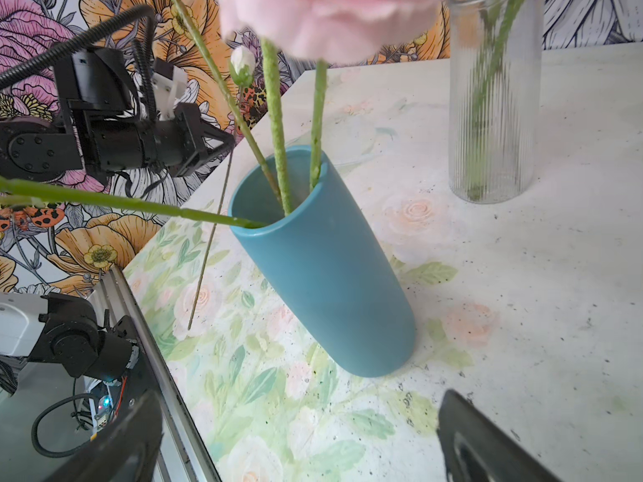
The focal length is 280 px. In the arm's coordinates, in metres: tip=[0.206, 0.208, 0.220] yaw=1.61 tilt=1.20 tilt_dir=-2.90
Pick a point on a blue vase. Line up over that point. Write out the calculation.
Blue vase: at (317, 253)
Where the gripper would land: (407, 457)
Gap right in the picture ~ 0.000 m
Gap up in the picture ~ 0.078 m
Picture right, in the arm's axes = (cos(yaw), sin(yaw)) = (cos(1.61), sin(1.61)) = (-0.039, 0.999)
Picture up, in the arm's axes = (-sin(yaw), cos(yaw)) = (-0.999, -0.039)
Move = gap right * picture right + gap up * picture up = 0.000 * (-0.039, 0.999) + 0.078 * (-0.999, -0.039) = (-0.078, -0.003) m
New position = tip + move = (0.206, 0.208) + (-0.078, -0.003) = (0.128, 0.205) m
Distance to move = sqrt((-0.078)**2 + (-0.003)**2) = 0.078 m
Lined up before the move (within 0.02 m)? 0.078 >= 0.02, so no
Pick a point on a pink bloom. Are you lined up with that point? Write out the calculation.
Pink bloom: at (330, 20)
Where the gripper would land: (407, 457)
Gap right in the picture ~ 0.046 m, after correcting for the viewing angle (in raw pixels, the point is left of the landing spot)
Gap up in the picture ~ 0.047 m
Picture right, in the arm's axes = (cos(yaw), sin(yaw)) = (cos(1.61), sin(1.61)) = (-0.039, 0.999)
Picture up, in the arm's axes = (-sin(yaw), cos(yaw)) = (-0.999, -0.039)
Move = gap right * picture right + gap up * picture up = 0.046 * (-0.039, 0.999) + 0.047 * (-0.999, -0.039) = (-0.049, 0.044) m
New position = tip + move = (0.206, 0.208) + (-0.049, 0.044) = (0.157, 0.252) m
Distance to move = sqrt((-0.049)**2 + 0.044**2) = 0.066 m
Lined up (within 0.02 m)? 0.066 >= 0.02, so no
